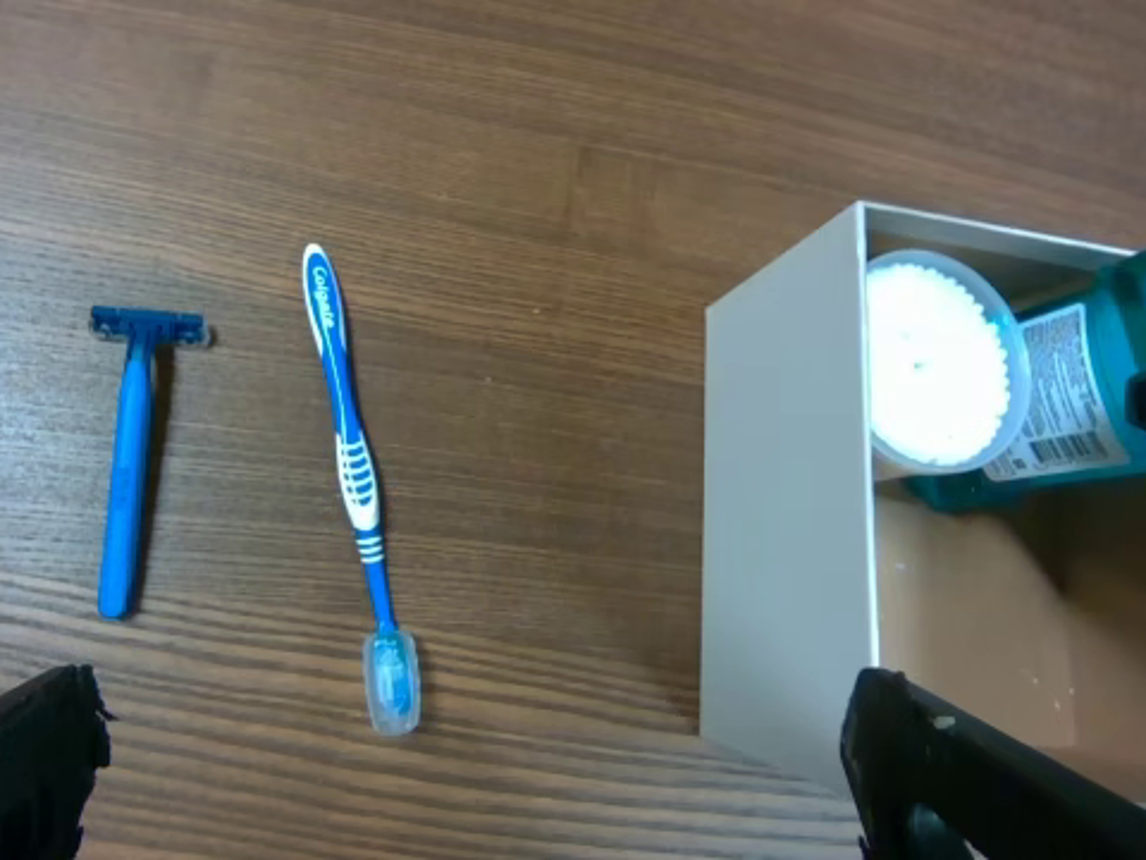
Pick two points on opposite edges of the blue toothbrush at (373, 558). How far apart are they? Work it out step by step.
True size ≈ 18.3 cm
Endpoints: (327, 254), (400, 733)
Size in pixels = √((400 - 327)² + (733 - 254)²) = 485 px
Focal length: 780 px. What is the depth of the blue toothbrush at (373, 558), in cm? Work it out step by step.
Distance = focal length × true size / size in pixels = 780 × 18.3 / 485 = 29.4 cm
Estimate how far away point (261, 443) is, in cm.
29.7
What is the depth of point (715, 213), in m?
0.358
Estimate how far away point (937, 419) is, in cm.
26.6
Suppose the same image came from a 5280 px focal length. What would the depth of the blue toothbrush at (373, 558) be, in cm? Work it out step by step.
Distance = focal length × true size / size in pixels = 5280 × 18.3 / 485 = 199.2 cm
